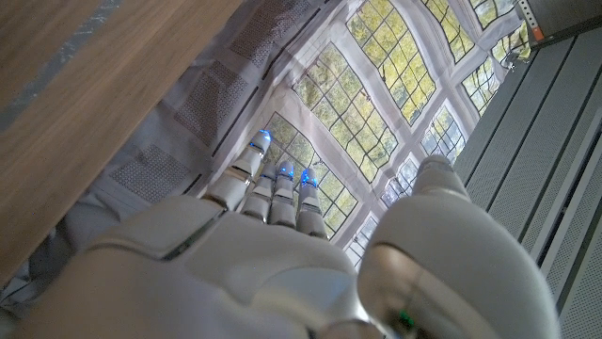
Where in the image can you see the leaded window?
(376, 104)

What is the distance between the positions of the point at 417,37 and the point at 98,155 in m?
0.84

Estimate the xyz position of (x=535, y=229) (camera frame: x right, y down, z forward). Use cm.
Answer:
(101.8, 21.4, 92.1)

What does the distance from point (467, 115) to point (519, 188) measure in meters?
0.81

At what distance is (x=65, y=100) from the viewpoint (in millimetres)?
259

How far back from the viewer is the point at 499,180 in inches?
51.17

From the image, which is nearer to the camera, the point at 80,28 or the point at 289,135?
the point at 80,28

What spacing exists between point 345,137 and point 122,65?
1.526 ft

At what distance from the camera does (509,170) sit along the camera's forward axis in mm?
1279

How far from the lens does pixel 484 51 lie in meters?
0.75

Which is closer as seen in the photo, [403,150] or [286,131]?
[286,131]

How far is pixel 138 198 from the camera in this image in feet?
1.55

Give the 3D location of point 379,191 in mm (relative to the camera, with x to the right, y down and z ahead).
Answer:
(235, 43, 657)

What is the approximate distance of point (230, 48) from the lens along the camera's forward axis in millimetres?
497

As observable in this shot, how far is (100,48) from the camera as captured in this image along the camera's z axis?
0.26m

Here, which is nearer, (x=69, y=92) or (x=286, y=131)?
(x=69, y=92)

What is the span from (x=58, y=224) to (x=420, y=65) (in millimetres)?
990

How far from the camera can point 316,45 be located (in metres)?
0.52
